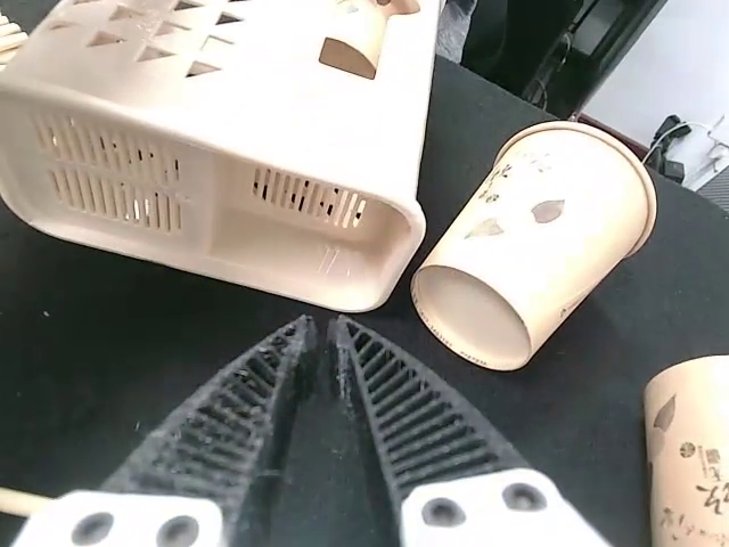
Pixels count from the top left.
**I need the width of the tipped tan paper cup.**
approximately 0.06 meters

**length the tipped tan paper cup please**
approximately 0.11 meters

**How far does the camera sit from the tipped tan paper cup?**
approximately 0.19 meters

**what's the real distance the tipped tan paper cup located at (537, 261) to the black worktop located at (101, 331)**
approximately 0.16 meters

